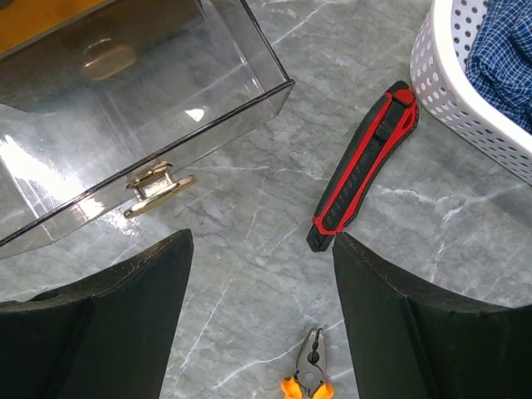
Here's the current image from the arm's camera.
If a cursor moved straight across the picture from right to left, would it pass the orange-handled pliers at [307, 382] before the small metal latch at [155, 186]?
yes
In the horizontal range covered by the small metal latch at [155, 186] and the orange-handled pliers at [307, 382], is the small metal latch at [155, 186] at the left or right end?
left
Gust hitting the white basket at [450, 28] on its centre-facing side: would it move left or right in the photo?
right
